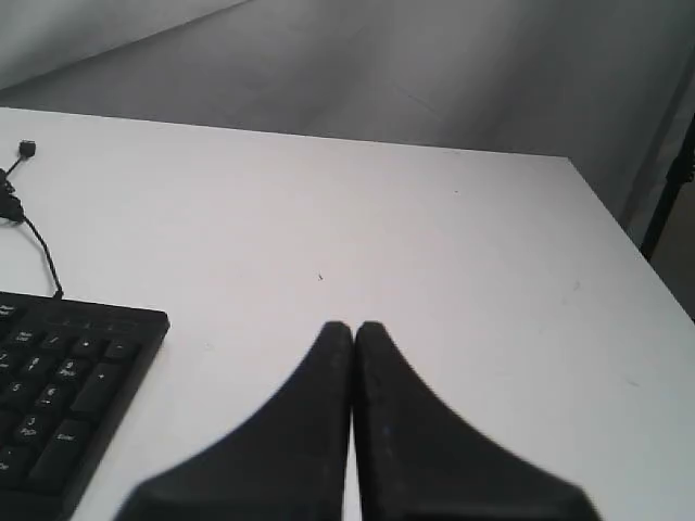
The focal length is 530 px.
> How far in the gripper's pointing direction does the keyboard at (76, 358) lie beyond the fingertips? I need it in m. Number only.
0.17
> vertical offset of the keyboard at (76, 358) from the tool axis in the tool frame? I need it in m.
down 0.10
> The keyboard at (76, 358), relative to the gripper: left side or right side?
left
